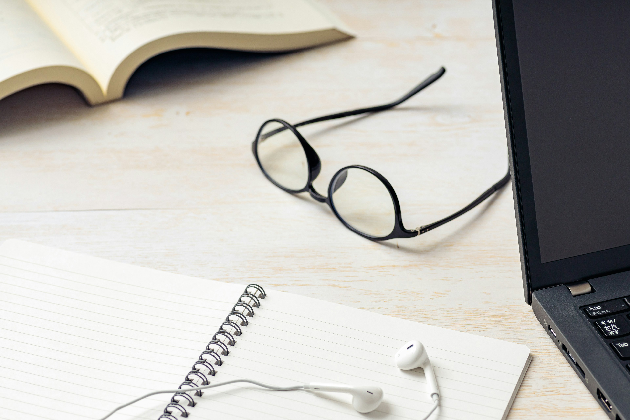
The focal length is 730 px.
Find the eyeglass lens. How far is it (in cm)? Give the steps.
Pixel: (283, 156)
Opposite edges: (266, 123), (300, 189)
Size in pixels = √((300 - 266)² + (189 - 123)²) = 74 px
True size ≈ 4.6 cm
Depth = focal length · true size / size in pixels = 730 · 4.6 / 74 = 45.4 cm
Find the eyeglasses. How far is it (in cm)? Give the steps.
Pixel: (348, 182)
Opposite edges: (253, 143), (457, 216)
Size in pixels = √((457 - 253)² + (216 - 143)²) = 217 px
True size ≈ 12.6 cm
Depth = focal length · true size / size in pixels = 730 · 12.6 / 217 = 42.4 cm
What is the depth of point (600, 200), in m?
0.360
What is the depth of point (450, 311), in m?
0.376
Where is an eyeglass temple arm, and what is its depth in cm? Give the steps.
Pixel: (379, 108)
Opposite edges: (296, 126), (445, 72)
Size in pixels = √((445 - 296)² + (126 - 72)²) = 158 px
True size ≈ 11.2 cm
Depth = focal length · true size / size in pixels = 730 · 11.2 / 158 = 51.7 cm
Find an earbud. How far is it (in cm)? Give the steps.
Pixel: (357, 393)
Opposite edges: (305, 383), (382, 400)
Size in pixels = √((382 - 305)² + (400 - 383)²) = 79 px
True size ≈ 3.6 cm
Depth = focal length · true size / size in pixels = 730 · 3.6 / 79 = 33.3 cm
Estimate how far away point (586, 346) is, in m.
0.339
